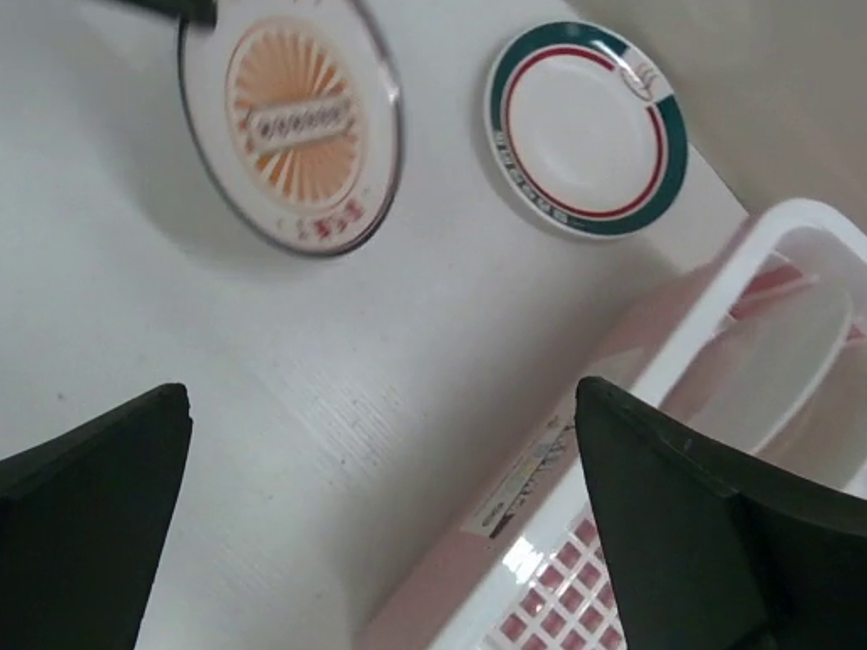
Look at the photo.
> Direction in the image for moving the plate near (582, 117) to the dish rack near (545, 617)? Answer up or down.
Down
> Would moving the gripper left take it away from the plate near (582, 117)?
Yes
> Is the claw hovering to the left of the dish rack near (545, 617)?
Yes
> i'm wondering: would 90 cm forward leave the fingertips short of the plate near (582, 117)?
No
